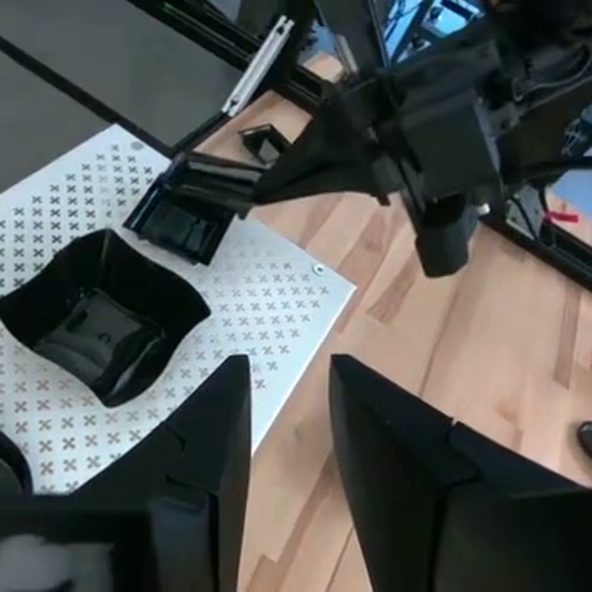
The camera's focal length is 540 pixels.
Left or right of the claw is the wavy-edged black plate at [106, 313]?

For the wavy-edged black plate at [106, 313], it's left.

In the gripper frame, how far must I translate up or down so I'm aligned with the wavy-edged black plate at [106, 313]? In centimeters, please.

The gripper should go 6.8cm down.

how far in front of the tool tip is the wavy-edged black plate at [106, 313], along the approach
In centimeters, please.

Close to 19.7cm.

